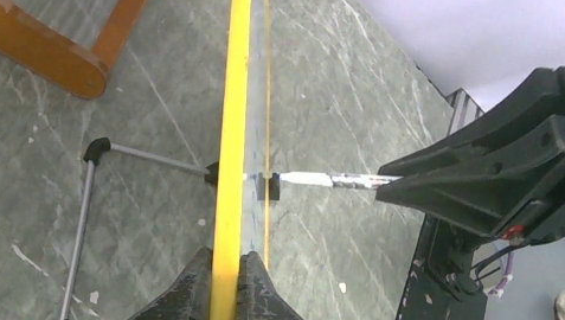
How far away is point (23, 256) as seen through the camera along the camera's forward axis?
0.31 metres

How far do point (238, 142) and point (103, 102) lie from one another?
0.985 feet

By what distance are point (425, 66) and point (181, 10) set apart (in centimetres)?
47.5

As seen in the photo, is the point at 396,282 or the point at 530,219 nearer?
the point at 530,219

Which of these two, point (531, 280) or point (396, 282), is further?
point (531, 280)

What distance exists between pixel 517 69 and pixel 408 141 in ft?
0.84

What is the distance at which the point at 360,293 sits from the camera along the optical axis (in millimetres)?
499

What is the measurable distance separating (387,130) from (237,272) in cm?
56.5

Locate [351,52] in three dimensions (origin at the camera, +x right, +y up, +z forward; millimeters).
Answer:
(88, 138, 686)

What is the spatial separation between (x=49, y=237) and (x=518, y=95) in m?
0.30

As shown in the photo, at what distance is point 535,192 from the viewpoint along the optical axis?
298 millimetres

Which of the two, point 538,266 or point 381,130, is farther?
point 538,266

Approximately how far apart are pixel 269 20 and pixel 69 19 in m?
0.25

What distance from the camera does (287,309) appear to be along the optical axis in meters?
0.10

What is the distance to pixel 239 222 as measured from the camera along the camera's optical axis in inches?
4.99

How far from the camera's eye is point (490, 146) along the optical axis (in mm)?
322

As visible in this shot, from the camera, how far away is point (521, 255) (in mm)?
743

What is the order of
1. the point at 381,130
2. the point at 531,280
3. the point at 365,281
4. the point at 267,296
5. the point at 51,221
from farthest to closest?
the point at 531,280
the point at 381,130
the point at 365,281
the point at 51,221
the point at 267,296

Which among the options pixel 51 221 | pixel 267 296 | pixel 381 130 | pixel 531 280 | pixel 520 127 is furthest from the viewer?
pixel 531 280

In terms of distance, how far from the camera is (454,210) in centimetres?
33.9

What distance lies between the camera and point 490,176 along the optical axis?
11.83 inches

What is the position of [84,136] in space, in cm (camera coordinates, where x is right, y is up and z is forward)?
(-14.9, 1.7, 37.8)

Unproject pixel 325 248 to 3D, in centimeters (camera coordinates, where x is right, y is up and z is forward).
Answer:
(4.1, -8.6, 49.4)
